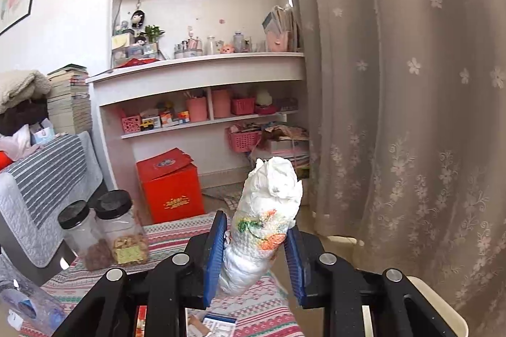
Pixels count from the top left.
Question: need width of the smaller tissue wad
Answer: 2.6 centimetres

